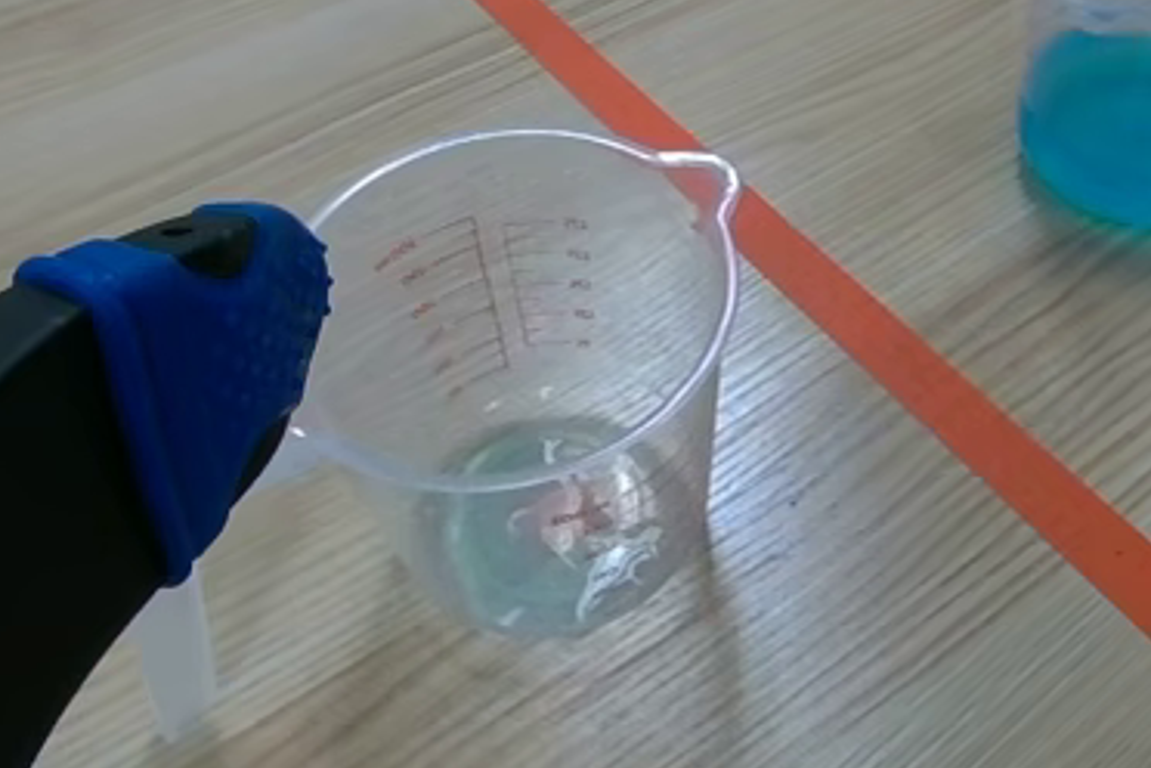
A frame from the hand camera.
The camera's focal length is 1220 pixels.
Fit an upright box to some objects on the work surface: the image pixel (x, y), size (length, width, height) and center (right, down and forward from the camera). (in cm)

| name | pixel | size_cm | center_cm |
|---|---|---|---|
| clear plastic measuring cup | [524, 339] | [9.2, 9.0, 8.7] | [-1.2, 0.8, 27.6] |

